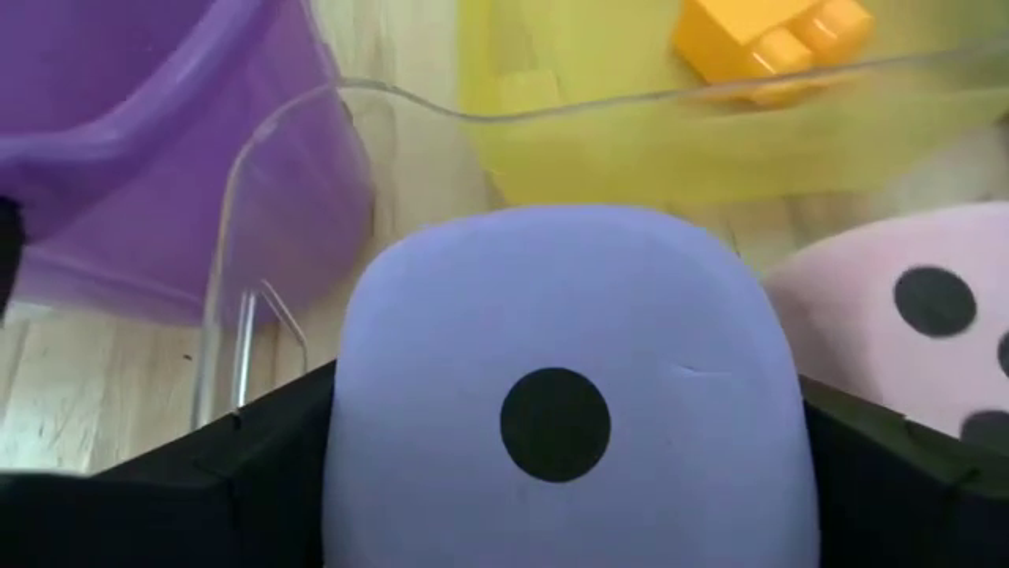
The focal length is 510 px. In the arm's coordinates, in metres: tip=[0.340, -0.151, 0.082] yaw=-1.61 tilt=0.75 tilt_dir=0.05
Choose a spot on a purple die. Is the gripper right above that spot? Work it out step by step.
Purple die: pixel (563, 418)
Going straight down, the gripper lands at: (554, 373)
Error right in the picture ≈ 0.001 m
Error up in the picture ≈ -0.014 m
Picture right, in the arm's axes = (cos(yaw), sin(yaw)) = (cos(-1.61), sin(-1.61)) = (-0.039, -0.999)
Picture up, in the arm's axes = (-sin(yaw), cos(yaw)) = (0.999, -0.039)
Move = error right × picture right + error up × picture up = 0.001 × (-0.039, -0.999) + (-0.014) × (0.999, -0.039) = (-0.014, 0.000) m
New position = tip + move = (0.340, -0.151) + (-0.014, 0.000) = (0.326, -0.151) m
Length of the move = √((-0.014)² + 0.000²) = 0.014 m
Lined up (within 0.02 m)? 0.014 < 0.02, so yes
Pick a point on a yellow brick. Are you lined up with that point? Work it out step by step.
Yellow brick: pixel (774, 32)
Going straight down, the gripper lands at: (554, 373)
Error right in the picture ≈ 0.095 m
Error up in the picture ≈ 0.151 m
Picture right, in the arm's axes = (cos(yaw), sin(yaw)) = (cos(-1.61), sin(-1.61)) = (-0.039, -0.999)
Picture up, in the arm's axes = (-sin(yaw), cos(yaw)) = (0.999, -0.039)
Move = error right × picture right + error up × picture up = 0.095 × (-0.039, -0.999) + 0.151 × (0.999, -0.039) = (0.147, -0.101) m
New position = tip + move = (0.340, -0.151) + (0.147, -0.101) = (0.487, -0.252) m
Length of the move = √(0.147² + (-0.101)²) = 0.178 m
Lined up (within 0.02 m)? 0.178 ≥ 0.02, so no
